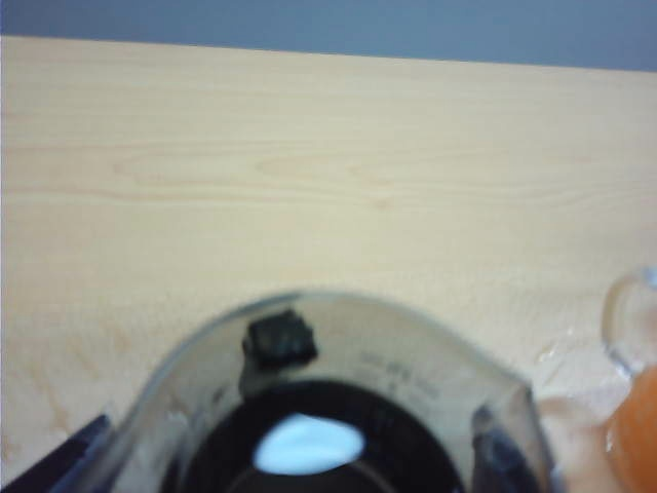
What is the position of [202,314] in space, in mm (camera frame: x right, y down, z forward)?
(-45, 23, 157)

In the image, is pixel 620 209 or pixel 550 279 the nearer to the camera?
pixel 550 279

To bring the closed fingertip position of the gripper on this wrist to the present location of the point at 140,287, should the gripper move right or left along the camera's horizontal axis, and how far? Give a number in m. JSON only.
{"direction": "left", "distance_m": 0.059}

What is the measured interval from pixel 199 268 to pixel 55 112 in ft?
0.494

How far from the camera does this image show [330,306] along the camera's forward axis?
169 mm

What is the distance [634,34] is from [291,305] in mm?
524

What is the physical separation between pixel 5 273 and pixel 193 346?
72mm

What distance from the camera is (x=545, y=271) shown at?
20.5cm

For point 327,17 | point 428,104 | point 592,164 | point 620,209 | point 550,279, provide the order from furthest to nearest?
point 327,17 → point 428,104 → point 592,164 → point 620,209 → point 550,279

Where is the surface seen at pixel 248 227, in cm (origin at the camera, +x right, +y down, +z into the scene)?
(-3.8, -0.9, 19.8)

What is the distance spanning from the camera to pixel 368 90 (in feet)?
1.145

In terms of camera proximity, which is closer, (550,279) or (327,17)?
(550,279)

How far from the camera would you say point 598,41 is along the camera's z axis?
486 mm

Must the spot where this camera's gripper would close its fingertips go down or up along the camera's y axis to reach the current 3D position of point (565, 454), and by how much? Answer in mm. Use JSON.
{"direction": "down", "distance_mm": 22}

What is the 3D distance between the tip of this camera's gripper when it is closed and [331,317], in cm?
7.1

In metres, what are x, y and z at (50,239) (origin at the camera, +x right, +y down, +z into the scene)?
(-0.107, -0.003, 0.174)

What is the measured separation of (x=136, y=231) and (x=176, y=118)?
107 mm

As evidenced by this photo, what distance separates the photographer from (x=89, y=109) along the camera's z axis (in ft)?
0.854

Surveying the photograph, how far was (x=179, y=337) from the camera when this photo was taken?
148 mm

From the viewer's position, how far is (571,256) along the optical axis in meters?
0.217

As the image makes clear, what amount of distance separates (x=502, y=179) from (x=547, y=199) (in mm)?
27

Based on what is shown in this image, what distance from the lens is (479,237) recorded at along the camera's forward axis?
0.716 ft

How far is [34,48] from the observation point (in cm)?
32.0

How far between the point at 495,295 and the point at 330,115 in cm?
17.1

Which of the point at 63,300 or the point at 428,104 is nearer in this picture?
the point at 63,300

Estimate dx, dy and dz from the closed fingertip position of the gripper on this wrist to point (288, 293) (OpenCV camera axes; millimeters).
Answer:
(-8, -21, 76)

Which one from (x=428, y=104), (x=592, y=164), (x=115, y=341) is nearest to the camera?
(x=115, y=341)
